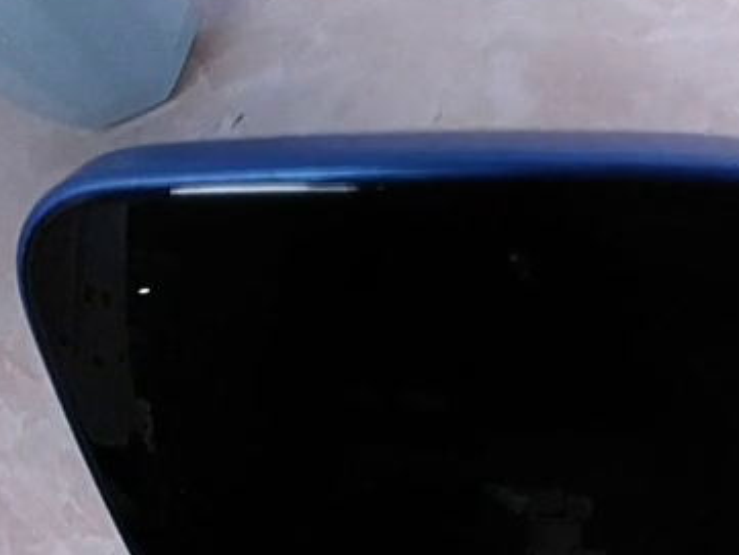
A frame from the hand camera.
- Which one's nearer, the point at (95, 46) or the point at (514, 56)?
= point at (95, 46)
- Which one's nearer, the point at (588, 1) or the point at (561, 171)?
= point at (561, 171)
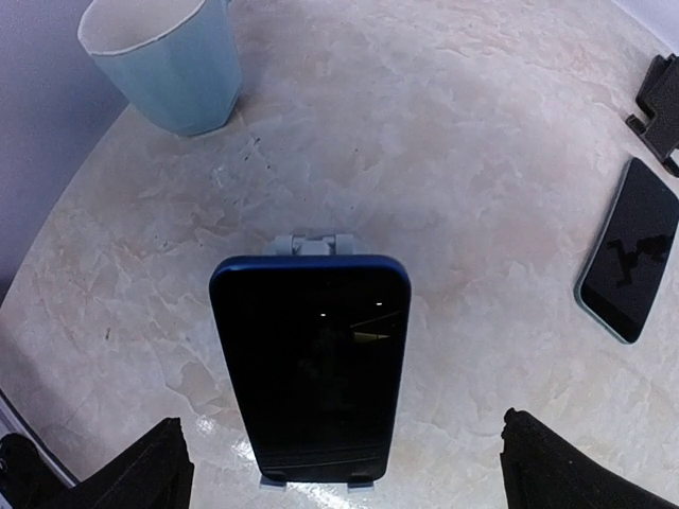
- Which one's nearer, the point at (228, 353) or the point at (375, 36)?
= point at (228, 353)
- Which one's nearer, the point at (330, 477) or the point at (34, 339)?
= point at (330, 477)
